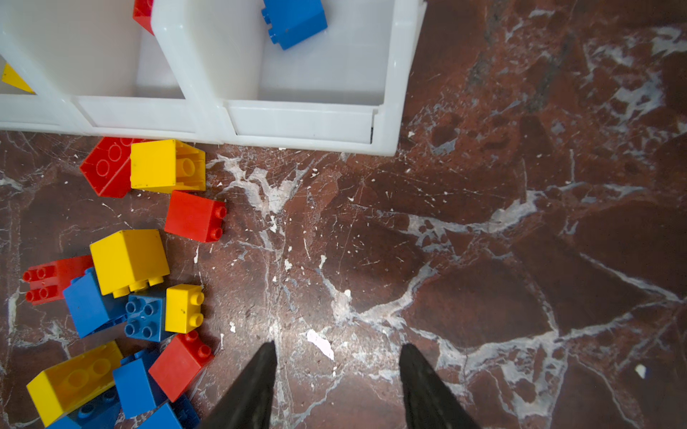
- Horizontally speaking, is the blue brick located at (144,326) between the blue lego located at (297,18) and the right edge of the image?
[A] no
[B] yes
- A
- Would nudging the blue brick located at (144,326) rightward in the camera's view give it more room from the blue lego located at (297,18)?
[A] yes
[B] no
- B
